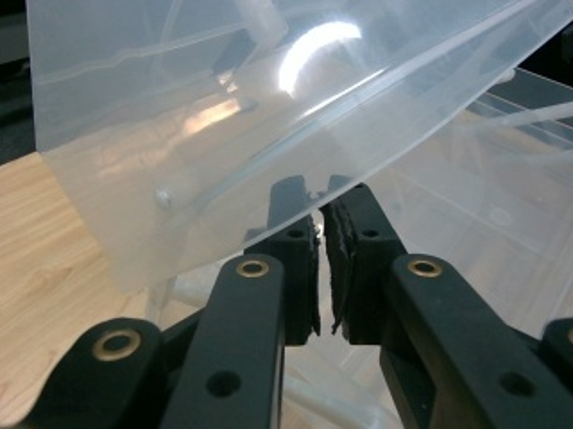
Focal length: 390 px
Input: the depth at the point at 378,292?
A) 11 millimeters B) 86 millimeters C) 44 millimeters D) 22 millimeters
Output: B) 86 millimeters
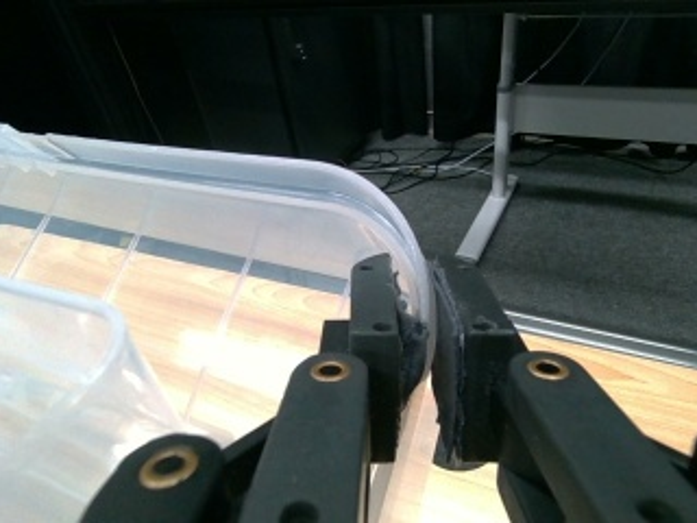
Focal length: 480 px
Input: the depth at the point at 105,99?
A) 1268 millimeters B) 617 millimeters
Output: A) 1268 millimeters
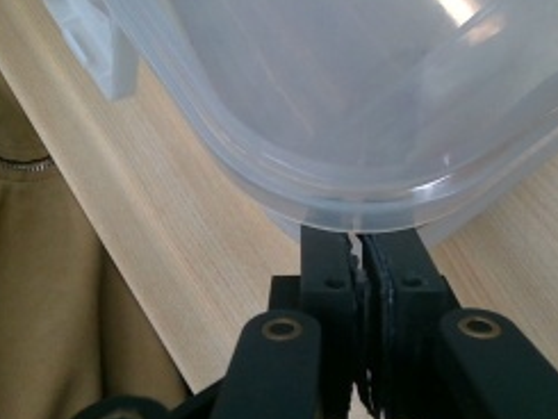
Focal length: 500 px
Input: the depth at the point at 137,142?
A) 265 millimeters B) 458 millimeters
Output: A) 265 millimeters
